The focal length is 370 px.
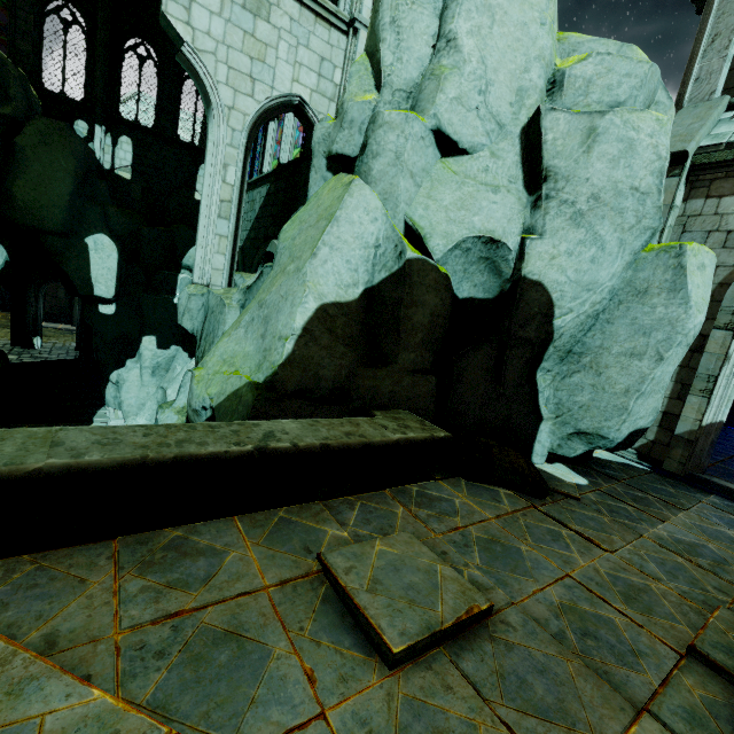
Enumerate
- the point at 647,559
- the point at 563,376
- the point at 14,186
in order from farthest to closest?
the point at 14,186, the point at 563,376, the point at 647,559

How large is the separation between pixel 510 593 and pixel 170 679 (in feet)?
8.71

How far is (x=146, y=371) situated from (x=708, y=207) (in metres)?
22.9

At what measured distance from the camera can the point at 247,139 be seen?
355 inches

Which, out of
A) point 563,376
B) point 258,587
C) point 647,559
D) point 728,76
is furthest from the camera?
point 728,76

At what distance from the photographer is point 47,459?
8.48 feet

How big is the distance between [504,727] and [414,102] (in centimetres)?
712

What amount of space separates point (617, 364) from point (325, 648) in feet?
18.9

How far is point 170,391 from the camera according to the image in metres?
18.6

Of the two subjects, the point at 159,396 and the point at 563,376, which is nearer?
the point at 563,376

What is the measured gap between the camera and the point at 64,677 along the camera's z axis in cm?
190

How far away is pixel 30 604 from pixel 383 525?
9.06 feet

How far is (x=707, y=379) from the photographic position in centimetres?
703

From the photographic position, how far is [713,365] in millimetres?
6965

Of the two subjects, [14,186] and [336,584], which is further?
[14,186]

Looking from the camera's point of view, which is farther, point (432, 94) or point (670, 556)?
point (432, 94)

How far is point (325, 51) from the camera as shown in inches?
372

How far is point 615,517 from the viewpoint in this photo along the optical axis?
5.12 metres

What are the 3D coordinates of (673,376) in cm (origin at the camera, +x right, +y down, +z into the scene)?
(628, 20, 751)

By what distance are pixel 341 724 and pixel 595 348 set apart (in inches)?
235

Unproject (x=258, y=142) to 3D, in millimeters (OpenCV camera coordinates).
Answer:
(-4974, -10290, 16844)

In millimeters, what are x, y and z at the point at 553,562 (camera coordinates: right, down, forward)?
(1941, 2037, 3822)

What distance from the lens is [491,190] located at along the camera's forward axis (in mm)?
5711
